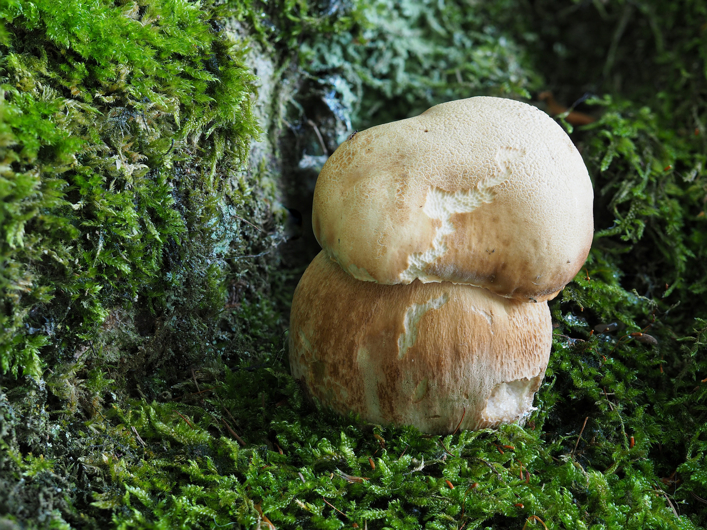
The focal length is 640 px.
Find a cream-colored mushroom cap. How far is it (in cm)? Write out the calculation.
Location: (459, 200)
Edge pixels: (314, 198), (590, 203)
Size in the image = √((590 − 314)² + (203 − 198)²) = 276 px
Real size ≈ 7.1 cm
Distance = focal length × real size ÷ size in the image = 640 × 7.1 ÷ 276 = 16.5 cm
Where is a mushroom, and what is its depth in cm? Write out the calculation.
Location: (442, 264)
Edge pixels: (366, 417), (524, 103)
Size in the image = √((524 − 366)² + (417 − 103)²) = 352 px
Real size ≈ 9.4 cm
Distance = focal length × real size ÷ size in the image = 640 × 9.4 ÷ 352 = 17.1 cm
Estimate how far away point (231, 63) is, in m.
0.19
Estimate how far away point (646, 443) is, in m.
0.19
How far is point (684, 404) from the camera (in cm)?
20.2
